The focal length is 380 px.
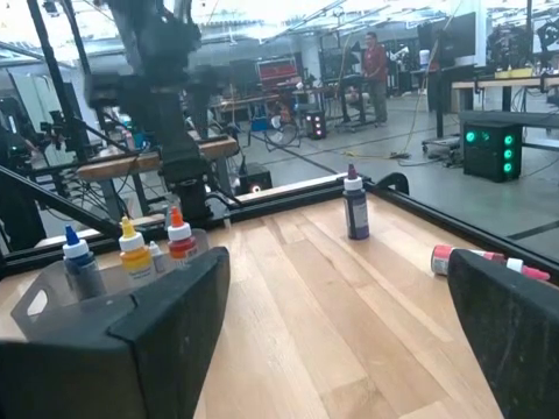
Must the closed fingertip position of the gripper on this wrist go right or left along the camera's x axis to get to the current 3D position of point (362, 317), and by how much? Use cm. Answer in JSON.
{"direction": "right", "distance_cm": 7.3}

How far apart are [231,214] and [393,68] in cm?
438.8

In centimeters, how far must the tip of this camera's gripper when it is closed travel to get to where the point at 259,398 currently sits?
26.4

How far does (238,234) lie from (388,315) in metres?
0.367

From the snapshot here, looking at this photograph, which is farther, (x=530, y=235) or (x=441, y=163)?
(x=441, y=163)

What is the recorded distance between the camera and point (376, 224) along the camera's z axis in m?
0.637

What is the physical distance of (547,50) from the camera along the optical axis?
2.327 m

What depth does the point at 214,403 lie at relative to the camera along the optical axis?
0.330 metres

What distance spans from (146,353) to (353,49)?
492.7cm

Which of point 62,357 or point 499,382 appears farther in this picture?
point 499,382

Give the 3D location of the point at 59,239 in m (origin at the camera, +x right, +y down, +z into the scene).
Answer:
(-0.452, 0.061, 0.803)

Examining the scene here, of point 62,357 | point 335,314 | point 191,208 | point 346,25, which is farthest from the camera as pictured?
point 346,25

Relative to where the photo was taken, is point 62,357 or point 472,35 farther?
point 472,35

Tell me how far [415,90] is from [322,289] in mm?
4755

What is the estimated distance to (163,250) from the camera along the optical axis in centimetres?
69.2

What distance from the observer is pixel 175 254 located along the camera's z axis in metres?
0.484

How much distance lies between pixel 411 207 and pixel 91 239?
1.996 feet

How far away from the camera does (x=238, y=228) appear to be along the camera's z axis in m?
0.736

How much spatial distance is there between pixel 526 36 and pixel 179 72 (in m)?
2.978

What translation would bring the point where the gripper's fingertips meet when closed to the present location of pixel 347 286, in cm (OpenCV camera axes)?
(6.8, 7.9, 35.9)

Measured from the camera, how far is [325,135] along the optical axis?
4.808 m

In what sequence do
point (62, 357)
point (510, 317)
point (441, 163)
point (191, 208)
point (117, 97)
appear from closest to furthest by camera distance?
point (62, 357)
point (510, 317)
point (117, 97)
point (191, 208)
point (441, 163)

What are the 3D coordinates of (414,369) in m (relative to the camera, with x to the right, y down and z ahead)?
(0.118, 0.140, 0.322)

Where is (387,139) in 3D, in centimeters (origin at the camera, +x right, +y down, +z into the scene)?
(123.1, -80.3, 421.5)

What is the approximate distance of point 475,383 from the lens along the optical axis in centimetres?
29.5

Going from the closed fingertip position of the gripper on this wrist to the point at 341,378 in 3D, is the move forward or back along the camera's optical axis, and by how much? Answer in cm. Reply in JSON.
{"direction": "forward", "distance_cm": 22.0}

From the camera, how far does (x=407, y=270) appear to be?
18.79 inches
